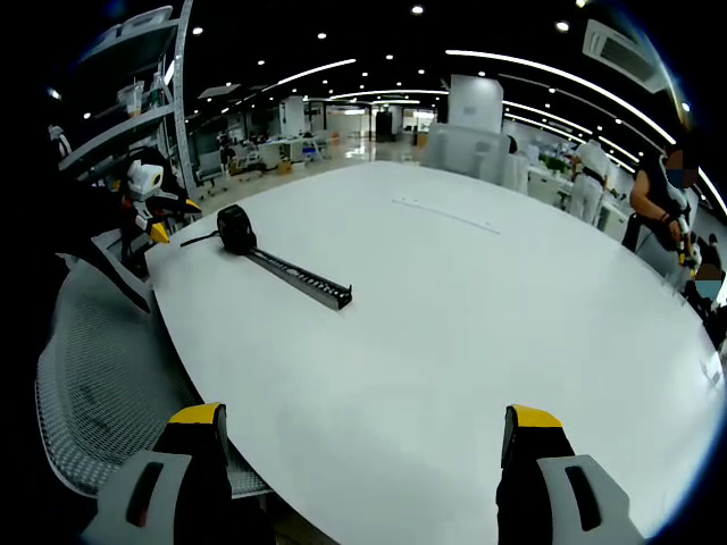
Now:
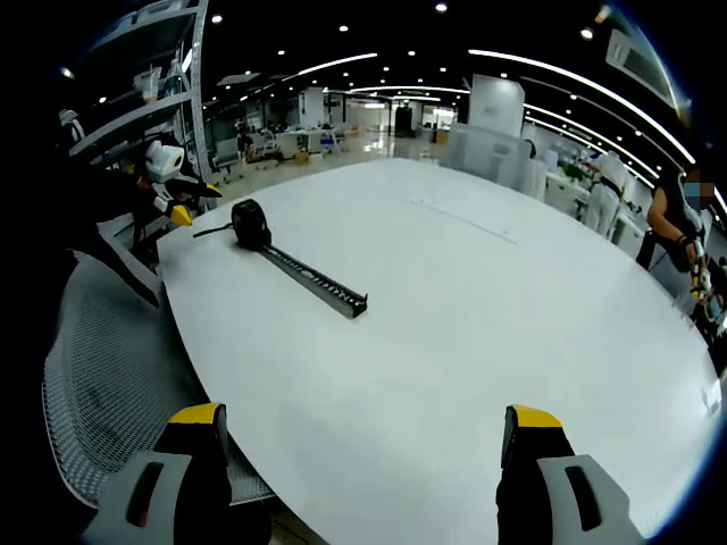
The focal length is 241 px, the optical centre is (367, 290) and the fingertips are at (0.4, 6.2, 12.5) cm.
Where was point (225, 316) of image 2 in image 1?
[214, 317]
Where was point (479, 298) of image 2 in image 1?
[466, 287]
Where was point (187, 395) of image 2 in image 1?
[180, 395]
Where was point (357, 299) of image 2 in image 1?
[341, 291]
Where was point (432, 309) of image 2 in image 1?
[418, 299]
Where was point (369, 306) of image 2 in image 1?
[354, 297]
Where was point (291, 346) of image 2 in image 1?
[280, 342]
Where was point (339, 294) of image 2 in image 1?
[324, 288]
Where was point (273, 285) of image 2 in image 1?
[260, 285]
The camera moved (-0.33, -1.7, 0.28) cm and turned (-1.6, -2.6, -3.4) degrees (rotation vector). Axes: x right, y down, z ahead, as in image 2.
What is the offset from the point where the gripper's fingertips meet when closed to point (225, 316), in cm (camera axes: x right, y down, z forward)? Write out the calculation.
In image 1: (214, 317)
Lens distortion: large, but it mostly cancels out here
With the camera's turn undone = (214, 317) rotated by (1.6, 2.6, 3.4) degrees = (228, 301)
Shift in y = 301 - 316 = -15 px
Pixels from centre = 301 - 290 = 11 px
Depth = (focal length * move down - pixels from centre * move ahead) / shift = (241 * (-1.7) - 11 * 0.28) / (-15) = (-409.7 - 3.08) / (-15) = -412.78 / (-15) = 27.5 cm
Right of the camera: about -18.6 cm
Down from the camera: about 3.4 cm
From the fingertips = (right, down, depth) - fingertips = (-18.6, 3.4, 27.5) - (0.4, 6.2, 12.5) = (-19.0, -2.8, 15.0) cm
Between the fingers? no
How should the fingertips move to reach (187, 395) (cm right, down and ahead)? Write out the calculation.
In image 1: (180, 395)
Lens distortion: too large to triangulate
Depth by eye: about 20.1 cm
Right of the camera: about -20.7 cm
Down from the camera: about 12.1 cm
From the fingertips = (right, down, depth) - fingertips = (-20.7, 12.1, 20.1) - (0.4, 6.2, 12.5) = (-21.1, 5.9, 7.6) cm
Between the fingers? no
